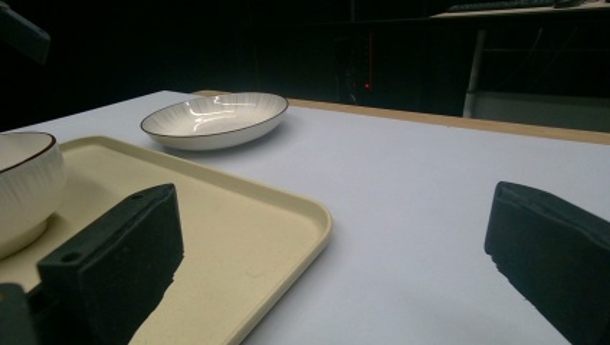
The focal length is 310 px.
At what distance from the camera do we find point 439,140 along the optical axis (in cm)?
33.7

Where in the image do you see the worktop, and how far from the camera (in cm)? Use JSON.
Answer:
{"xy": [432, 194], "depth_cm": 24.5}

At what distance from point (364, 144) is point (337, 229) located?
0.493 ft

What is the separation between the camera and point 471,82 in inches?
57.97

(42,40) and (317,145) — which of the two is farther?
(317,145)

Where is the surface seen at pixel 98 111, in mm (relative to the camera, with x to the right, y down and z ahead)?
(-371, -110, 560)

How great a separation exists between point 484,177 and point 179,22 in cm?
101.5

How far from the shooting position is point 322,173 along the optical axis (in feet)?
0.952

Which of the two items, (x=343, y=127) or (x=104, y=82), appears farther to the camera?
(x=104, y=82)

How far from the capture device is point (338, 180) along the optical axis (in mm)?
276

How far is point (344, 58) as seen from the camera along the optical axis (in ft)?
4.698

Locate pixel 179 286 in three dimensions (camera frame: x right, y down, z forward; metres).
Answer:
(-0.071, 0.065, 0.176)

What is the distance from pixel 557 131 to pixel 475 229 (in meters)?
0.261

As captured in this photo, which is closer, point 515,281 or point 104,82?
point 515,281

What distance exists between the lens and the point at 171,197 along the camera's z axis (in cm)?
8.0

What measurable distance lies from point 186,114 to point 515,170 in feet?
1.308

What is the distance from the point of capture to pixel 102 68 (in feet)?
2.664

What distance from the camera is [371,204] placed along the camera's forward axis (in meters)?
0.239
